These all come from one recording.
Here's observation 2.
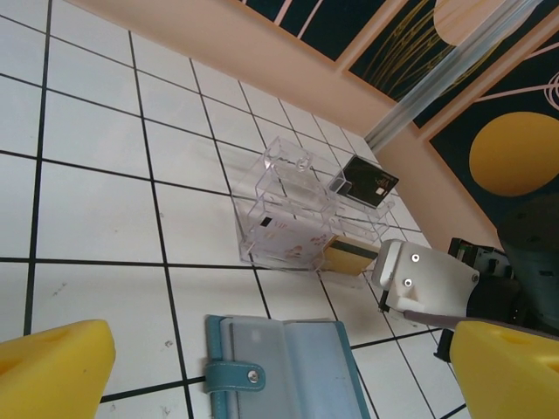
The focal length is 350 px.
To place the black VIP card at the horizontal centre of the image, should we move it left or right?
Left
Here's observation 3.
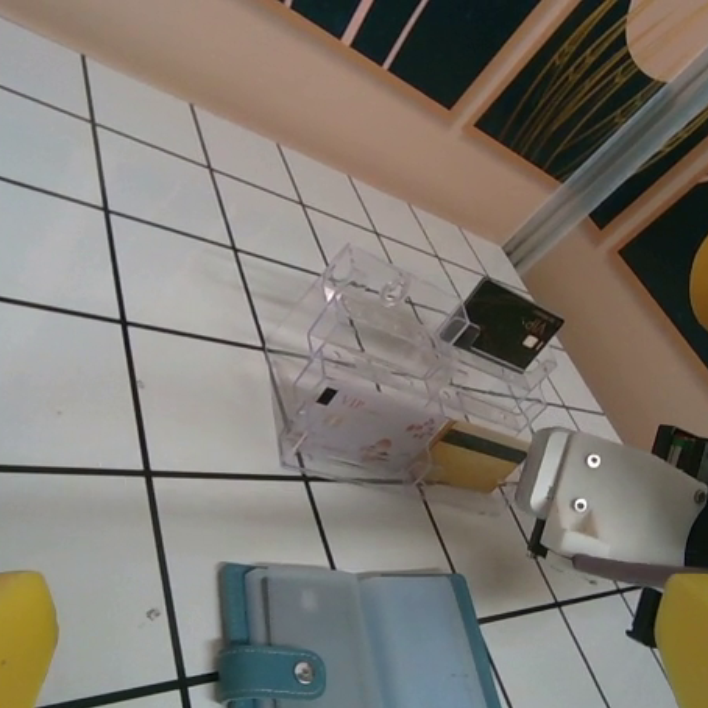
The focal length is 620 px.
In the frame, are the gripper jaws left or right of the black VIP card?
Left
